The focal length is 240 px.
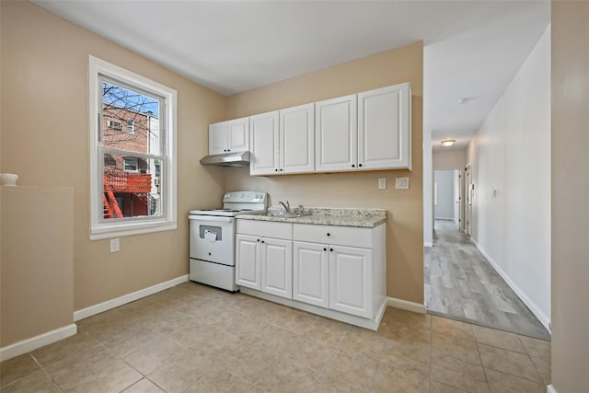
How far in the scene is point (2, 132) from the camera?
1.80 metres

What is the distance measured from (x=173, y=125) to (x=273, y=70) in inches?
56.2

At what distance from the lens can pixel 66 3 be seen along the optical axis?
1945 mm

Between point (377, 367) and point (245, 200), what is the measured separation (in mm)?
2496

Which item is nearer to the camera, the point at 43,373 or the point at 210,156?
the point at 43,373

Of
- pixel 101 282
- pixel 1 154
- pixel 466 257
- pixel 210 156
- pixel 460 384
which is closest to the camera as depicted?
pixel 460 384

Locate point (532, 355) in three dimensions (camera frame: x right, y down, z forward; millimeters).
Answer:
(1703, 1140, 1731)

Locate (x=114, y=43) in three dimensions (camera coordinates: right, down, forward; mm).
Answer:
(-1833, -1557, 2465)

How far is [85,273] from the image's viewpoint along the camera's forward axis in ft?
7.39

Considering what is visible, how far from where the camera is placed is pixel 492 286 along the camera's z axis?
309cm

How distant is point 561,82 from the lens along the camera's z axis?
1.28m

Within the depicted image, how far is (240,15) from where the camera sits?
6.84 ft

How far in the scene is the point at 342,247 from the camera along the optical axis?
216 cm

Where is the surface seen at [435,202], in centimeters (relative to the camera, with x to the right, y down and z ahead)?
(655, 26, 1121)

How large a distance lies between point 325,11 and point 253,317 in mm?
2782

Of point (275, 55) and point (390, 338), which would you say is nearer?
point (390, 338)

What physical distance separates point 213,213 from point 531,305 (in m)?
3.55

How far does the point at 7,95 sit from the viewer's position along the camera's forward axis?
183 cm

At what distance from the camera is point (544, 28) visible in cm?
220

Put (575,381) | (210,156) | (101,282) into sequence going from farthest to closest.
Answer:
1. (210,156)
2. (101,282)
3. (575,381)

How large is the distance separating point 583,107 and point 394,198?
1535 millimetres

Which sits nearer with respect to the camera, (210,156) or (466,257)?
(210,156)

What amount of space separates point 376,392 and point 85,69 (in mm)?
3453
